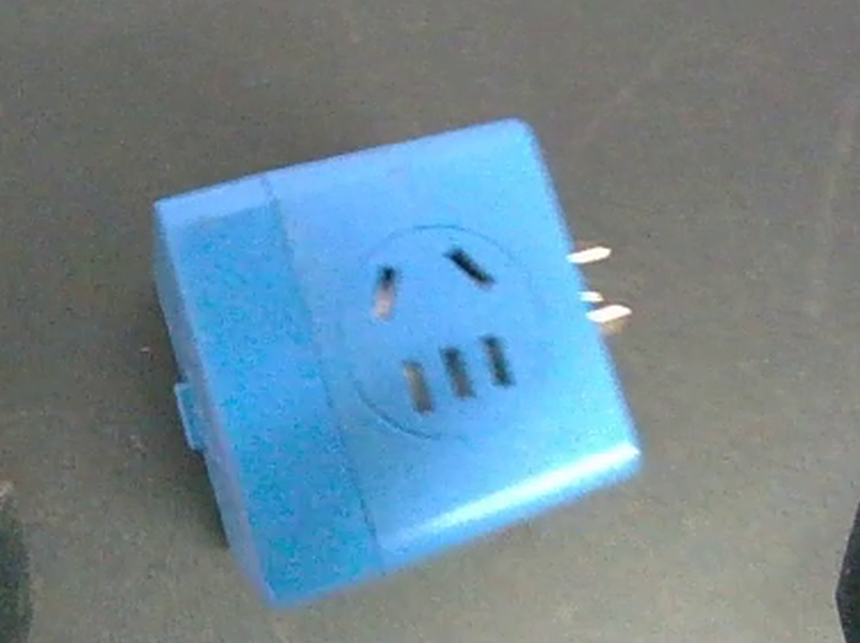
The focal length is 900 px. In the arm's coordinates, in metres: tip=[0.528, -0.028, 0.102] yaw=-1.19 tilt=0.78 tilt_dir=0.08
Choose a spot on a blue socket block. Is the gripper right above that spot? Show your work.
Blue socket block: at (398, 393)
Going straight down, the gripper lands at: (384, 541)
Offset right in the image ≈ 0.001 m
Offset up in the image ≈ 0.020 m
Image right, in the arm's axes = (cos(yaw), sin(yaw)) = (cos(-1.19), sin(-1.19)) = (0.372, -0.928)
Image up, in the arm's axes = (-sin(yaw), cos(yaw)) = (0.928, 0.372)
Move = offset right × image right + offset up × image up = 0.001 × (0.372, -0.928) + 0.020 × (0.928, 0.372) = (0.019, 0.007) m
Goal = tip + move = (0.528, -0.028) + (0.019, 0.007) = (0.547, -0.021) m
Length of the move = √(0.019² + 0.007²) = 0.02025 m
Lined up (within 0.02 m)? 0.02025 ≥ 0.02, so no
